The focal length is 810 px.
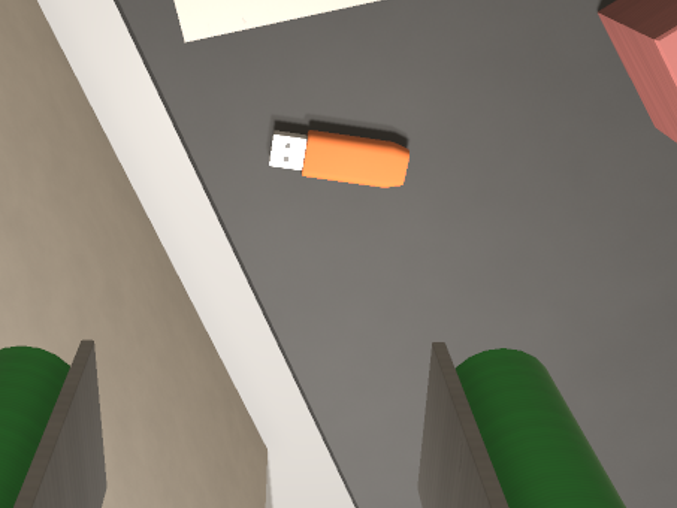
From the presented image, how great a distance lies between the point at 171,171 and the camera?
1.247m

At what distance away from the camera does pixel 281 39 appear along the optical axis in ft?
0.889

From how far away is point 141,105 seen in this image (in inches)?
47.16

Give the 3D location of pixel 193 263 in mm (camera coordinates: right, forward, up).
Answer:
(-240, 1320, -16)

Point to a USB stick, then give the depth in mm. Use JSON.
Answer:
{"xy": [341, 157], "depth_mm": 282}

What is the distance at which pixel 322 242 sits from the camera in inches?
12.02

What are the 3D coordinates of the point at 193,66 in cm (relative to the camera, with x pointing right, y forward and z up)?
(-5.0, 27.3, 6.4)

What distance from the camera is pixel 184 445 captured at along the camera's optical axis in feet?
3.618

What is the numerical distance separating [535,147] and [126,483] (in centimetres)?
73.8

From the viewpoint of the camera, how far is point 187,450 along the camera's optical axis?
3.635 feet

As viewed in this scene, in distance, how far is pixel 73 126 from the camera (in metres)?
1.098

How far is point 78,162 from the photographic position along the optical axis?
3.514 ft
